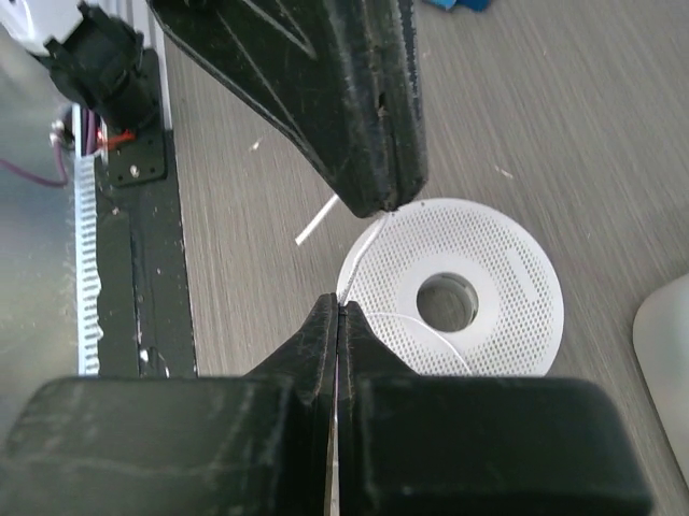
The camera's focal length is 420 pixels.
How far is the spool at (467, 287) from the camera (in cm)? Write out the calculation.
Real size ≈ 18.3 cm
Edge pixels: (352, 285), (560, 289)
Size in the image = sqrt((560 - 352)^2 + (289 - 285)^2) = 208 px
Distance = focal length * real size / size in the image = 420 * 18.3 / 208 = 37.0 cm
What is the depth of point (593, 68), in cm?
50.6
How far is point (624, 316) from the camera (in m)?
0.42
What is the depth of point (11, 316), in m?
0.47
